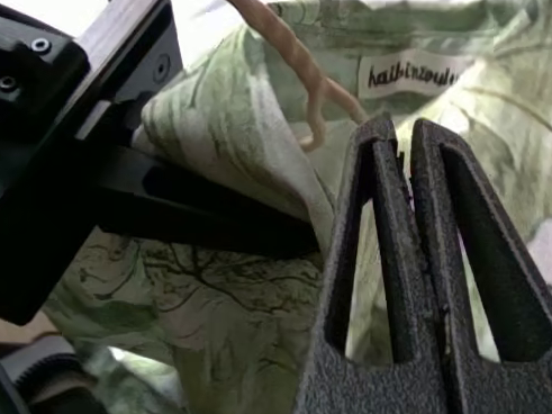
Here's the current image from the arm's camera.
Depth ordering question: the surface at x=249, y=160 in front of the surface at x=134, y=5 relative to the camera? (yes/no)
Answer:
Yes
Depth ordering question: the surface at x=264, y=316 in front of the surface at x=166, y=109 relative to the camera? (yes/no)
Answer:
No
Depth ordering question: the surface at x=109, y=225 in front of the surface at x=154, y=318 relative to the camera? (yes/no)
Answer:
Yes
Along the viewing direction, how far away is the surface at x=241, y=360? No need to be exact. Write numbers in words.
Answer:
Eleven inches
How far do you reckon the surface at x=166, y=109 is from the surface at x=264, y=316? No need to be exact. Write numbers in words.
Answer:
Three inches
